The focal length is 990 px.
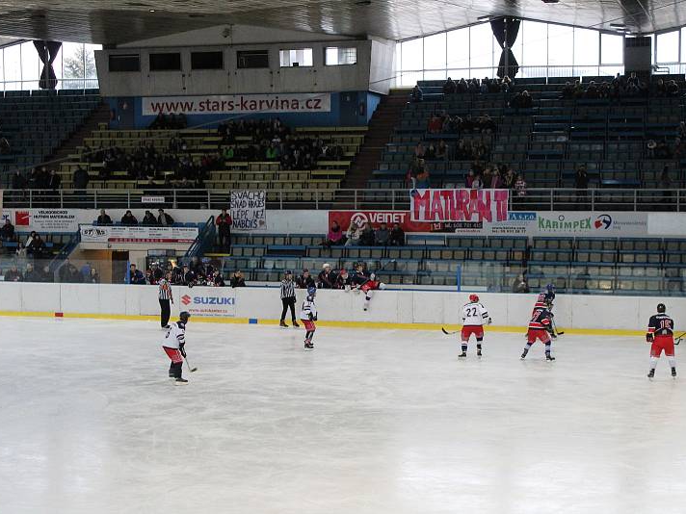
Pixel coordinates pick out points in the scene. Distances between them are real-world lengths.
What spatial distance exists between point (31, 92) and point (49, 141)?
19.8 feet

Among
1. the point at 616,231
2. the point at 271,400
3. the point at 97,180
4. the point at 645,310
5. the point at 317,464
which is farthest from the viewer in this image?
the point at 97,180

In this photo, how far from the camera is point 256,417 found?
1392 cm

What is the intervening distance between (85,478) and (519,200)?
65.3 ft

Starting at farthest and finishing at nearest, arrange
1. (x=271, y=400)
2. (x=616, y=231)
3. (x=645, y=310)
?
(x=616, y=231) > (x=645, y=310) > (x=271, y=400)

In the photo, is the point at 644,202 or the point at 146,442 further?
the point at 644,202

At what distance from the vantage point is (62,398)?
604 inches

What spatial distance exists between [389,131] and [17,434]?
25204 mm

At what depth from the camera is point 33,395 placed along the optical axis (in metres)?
15.7

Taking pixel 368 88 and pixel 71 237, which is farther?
pixel 368 88

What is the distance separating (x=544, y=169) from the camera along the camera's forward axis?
30.5 meters

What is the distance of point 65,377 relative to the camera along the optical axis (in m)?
17.2

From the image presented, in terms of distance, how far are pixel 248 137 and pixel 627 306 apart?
17622 millimetres

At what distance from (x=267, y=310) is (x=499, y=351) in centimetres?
720

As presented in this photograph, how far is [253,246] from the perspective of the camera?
1117 inches

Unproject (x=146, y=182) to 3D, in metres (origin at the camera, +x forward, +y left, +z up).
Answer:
(33.87, 6.66, 2.54)

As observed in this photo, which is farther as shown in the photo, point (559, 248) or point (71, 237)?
point (71, 237)

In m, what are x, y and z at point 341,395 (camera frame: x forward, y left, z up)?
(15.61, 0.02, -2.17)

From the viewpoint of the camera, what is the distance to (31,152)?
3898 cm

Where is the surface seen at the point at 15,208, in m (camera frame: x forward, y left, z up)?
(32.46, 10.63, 1.58)

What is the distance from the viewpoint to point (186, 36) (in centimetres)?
3805

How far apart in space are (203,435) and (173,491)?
2.57 metres

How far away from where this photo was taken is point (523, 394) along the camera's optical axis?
15.6 m
